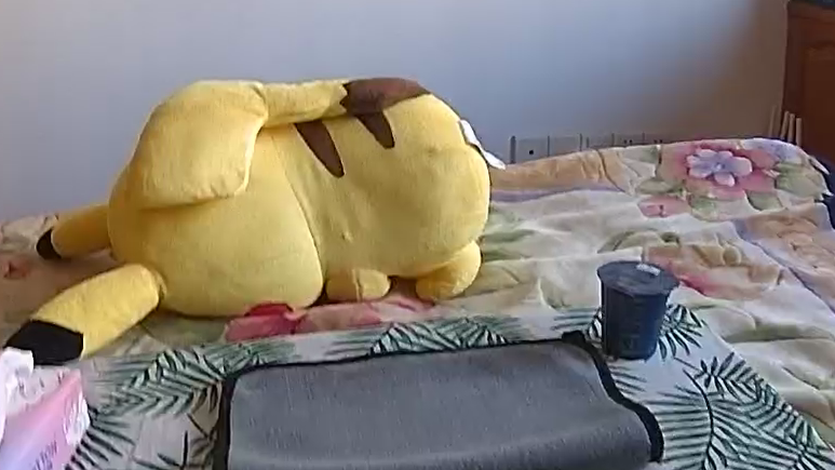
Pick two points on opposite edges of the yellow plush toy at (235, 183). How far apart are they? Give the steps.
Real size ≈ 21.7 cm
Endpoints: (219, 82), (256, 305)
Size in pixels = √((256 - 219)² + (305 - 82)²) = 226 px
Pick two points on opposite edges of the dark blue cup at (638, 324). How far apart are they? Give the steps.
Real size ≈ 8.0 cm
Endpoints: (638, 262), (638, 359)
Size in pixels = 359 - 262 = 97 px
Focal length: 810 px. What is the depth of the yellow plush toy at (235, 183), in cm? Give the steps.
Depth = focal length × real size / size in pixels = 810 × 21.7 / 226 = 77.8 cm
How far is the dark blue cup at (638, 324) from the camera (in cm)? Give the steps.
Depth = focal length × real size / size in pixels = 810 × 8.0 / 97 = 66.8 cm
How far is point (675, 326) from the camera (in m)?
0.69
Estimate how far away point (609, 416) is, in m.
0.52
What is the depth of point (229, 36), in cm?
161.1
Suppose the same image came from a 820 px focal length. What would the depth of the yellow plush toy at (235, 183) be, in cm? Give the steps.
Depth = focal length × real size / size in pixels = 820 × 21.7 / 226 = 78.7 cm
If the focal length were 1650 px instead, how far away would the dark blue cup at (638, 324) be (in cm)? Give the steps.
Depth = focal length × real size / size in pixels = 1650 × 8.0 / 97 = 136.1 cm
